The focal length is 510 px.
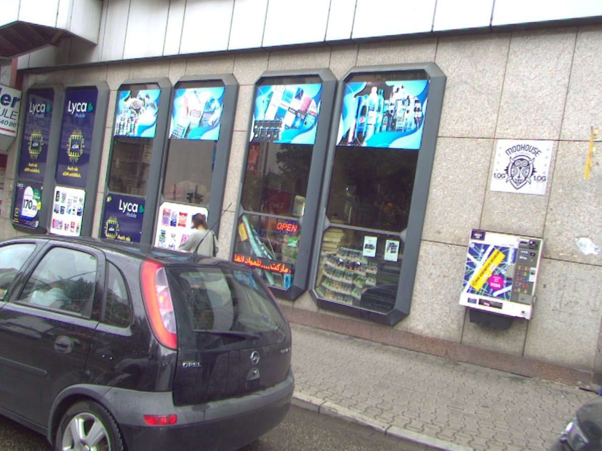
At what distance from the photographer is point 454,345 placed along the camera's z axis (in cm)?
724

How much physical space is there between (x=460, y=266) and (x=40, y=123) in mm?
11468

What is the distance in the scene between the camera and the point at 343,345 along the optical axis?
7.54 metres

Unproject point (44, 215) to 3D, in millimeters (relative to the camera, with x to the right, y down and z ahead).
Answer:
(-6677, -254, 13011)

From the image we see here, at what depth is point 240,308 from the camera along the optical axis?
379cm

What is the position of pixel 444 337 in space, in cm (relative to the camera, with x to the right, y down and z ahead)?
(209, 157, 736)

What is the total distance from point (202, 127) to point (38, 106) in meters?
6.16

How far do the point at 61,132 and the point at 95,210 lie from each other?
2400 mm

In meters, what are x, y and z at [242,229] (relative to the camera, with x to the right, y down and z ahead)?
(-1.09, 0.08, 9.40)

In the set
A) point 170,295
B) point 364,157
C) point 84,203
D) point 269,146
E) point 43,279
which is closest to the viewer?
point 170,295

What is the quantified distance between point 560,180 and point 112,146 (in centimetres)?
921

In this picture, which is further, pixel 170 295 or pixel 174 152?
pixel 174 152

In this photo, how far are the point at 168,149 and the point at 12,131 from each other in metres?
6.51

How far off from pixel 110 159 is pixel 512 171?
28.3ft

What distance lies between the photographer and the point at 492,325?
6.81 m

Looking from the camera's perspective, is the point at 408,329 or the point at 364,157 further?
the point at 364,157

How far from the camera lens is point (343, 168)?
8701 millimetres

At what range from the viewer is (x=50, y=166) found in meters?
13.0

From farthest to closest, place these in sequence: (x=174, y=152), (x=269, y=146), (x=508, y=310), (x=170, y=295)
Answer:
(x=174, y=152), (x=269, y=146), (x=508, y=310), (x=170, y=295)

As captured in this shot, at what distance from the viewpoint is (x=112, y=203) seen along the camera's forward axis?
11489mm

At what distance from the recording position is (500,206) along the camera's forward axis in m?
7.10

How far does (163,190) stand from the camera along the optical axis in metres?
10.7

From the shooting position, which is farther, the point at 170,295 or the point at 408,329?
the point at 408,329
